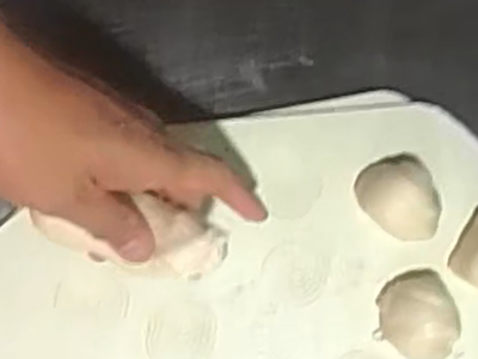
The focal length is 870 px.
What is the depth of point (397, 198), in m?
0.509
